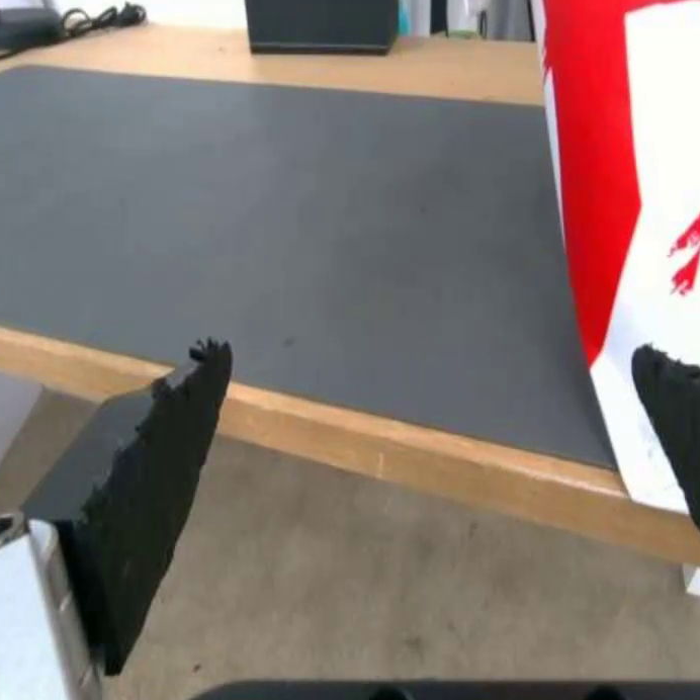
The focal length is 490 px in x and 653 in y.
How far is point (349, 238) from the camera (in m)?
0.371
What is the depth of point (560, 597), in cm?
112.3
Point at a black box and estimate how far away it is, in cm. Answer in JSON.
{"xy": [283, 34], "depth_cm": 70.8}
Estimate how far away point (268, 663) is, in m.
1.030
